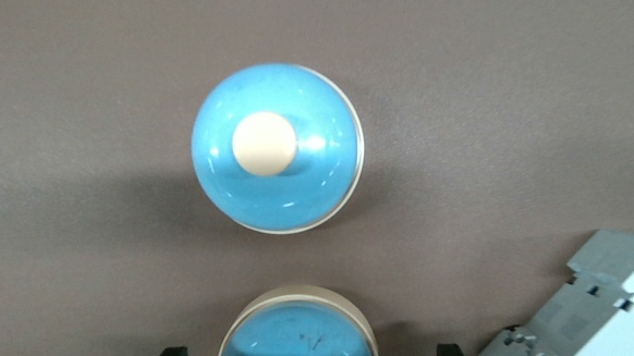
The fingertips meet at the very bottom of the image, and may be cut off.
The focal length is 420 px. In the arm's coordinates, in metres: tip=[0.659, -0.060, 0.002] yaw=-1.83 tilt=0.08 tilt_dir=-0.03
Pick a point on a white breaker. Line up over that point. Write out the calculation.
White breaker: at (599, 318)
Going straight down, the gripper lands at: (312, 353)
Offset right in the image ≈ 0.098 m
Offset up in the image ≈ 0.020 m
Image right, in the arm's axes = (cos(yaw), sin(yaw)) = (cos(-1.83), sin(-1.83)) = (-0.256, -0.967)
Image up, in the arm's axes = (-sin(yaw), cos(yaw)) = (0.967, -0.256)
Move = offset right × image right + offset up × image up = 0.098 × (-0.256, -0.967) + 0.020 × (0.967, -0.256) = (-0.006, -0.100) m
New position = tip + move = (0.659, -0.060) + (-0.006, -0.100) = (0.653, -0.160) m
Length of the move = √((-0.006)² + (-0.100)²) = 0.100 m
Lined up already (within 0.02 m)? 0.100 ≥ 0.02, so no
